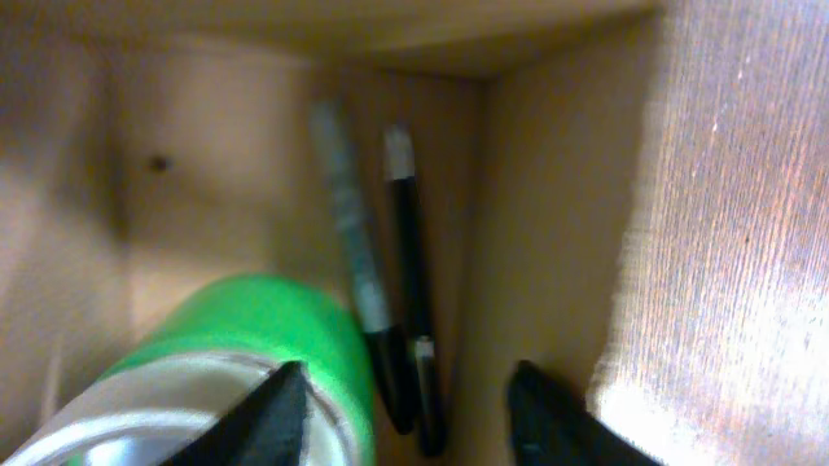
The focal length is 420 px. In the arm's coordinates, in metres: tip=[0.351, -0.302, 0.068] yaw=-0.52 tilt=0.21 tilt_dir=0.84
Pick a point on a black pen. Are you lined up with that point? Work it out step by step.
Black pen: pixel (398, 141)
Spot straight below the gripper: (405, 274)
Offset right in the picture: about -0.003 m
Offset up in the picture: about 0.051 m
Picture right, in the arm's axes = (cos(yaw), sin(yaw)) = (cos(-0.52), sin(-0.52)) = (0.868, -0.497)
Picture up, in the arm's axes = (-sin(yaw), cos(yaw)) = (0.497, 0.868)
Move = offset right * picture right + offset up * picture up = -0.003 * (0.868, -0.497) + 0.051 * (0.497, 0.868) = (0.023, 0.046) m
Goal = tip + move = (0.351, -0.302) + (0.023, 0.046) = (0.374, -0.256) m
Distance to move = sqrt(0.023^2 + 0.046^2) = 0.051 m
Lined up (within 0.02 m)? 0.051 >= 0.02, so no
